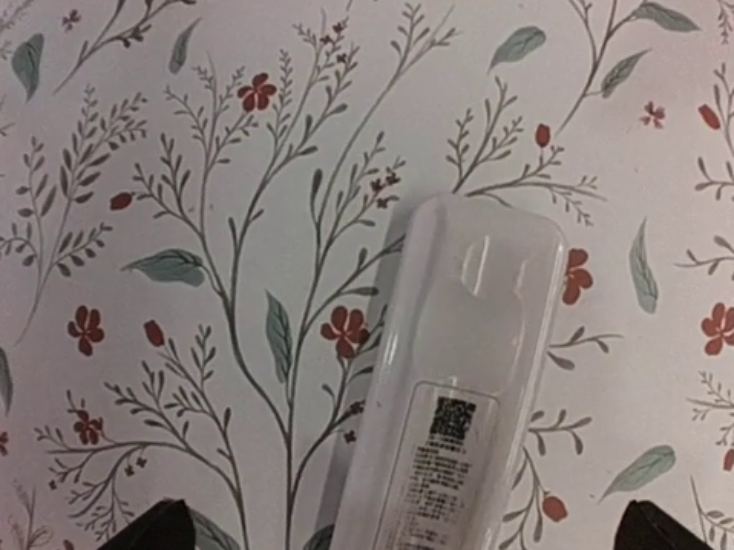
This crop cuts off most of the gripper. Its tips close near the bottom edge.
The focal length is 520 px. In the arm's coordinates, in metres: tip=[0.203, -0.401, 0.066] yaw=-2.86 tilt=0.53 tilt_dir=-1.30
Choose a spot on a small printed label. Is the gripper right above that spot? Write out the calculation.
Small printed label: pixel (432, 494)
Spot straight below the gripper: (404, 476)
Gap right in the image ≈ 0.008 m
Gap up in the image ≈ -0.005 m
Image right, in the arm's axes = (cos(yaw), sin(yaw)) = (cos(-2.86), sin(-2.86)) = (-0.961, -0.278)
Image up, in the arm's axes = (-sin(yaw), cos(yaw)) = (0.278, -0.961)
Move = gap right × image right + gap up × image up = 0.008 × (-0.961, -0.278) + (-0.005) × (0.278, -0.961) = (-0.009, 0.003) m
Target = tip + move = (0.203, -0.401) + (-0.009, 0.003) = (0.194, -0.398) m
Distance to move = √((-0.009)² + 0.003²) = 0.009 m
Lined up (within 0.02 m)? 0.009 < 0.02, so yes
